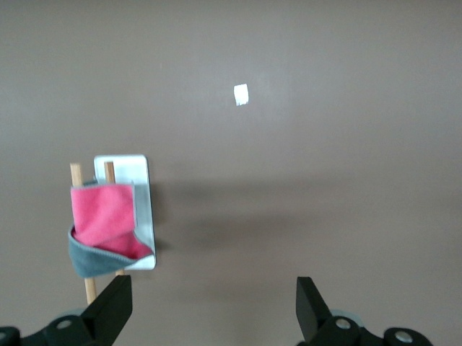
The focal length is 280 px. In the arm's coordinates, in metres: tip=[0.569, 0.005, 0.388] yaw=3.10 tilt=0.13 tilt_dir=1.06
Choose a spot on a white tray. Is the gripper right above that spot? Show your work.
White tray: pixel (131, 167)
Going straight down, the gripper lands at: (239, 167)
Gap right in the image ≈ -0.215 m
Gap up in the image ≈ 0.003 m
Image right, in the arm's axes = (cos(yaw), sin(yaw)) = (cos(3.10), sin(3.10)) = (-0.999, 0.042)
Image up, in the arm's axes = (-sin(yaw), cos(yaw)) = (-0.042, -0.999)
Move = gap right × image right + gap up × image up = -0.215 × (-0.999, 0.042) + 0.003 × (-0.042, -0.999) = (0.215, -0.012) m
Goal = tip + move = (0.569, 0.005) + (0.215, -0.012) = (0.784, -0.007) m
Length of the move = √(0.215² + (-0.012)²) = 0.215 m
Lined up (within 0.02 m)? 0.215 ≥ 0.02, so no
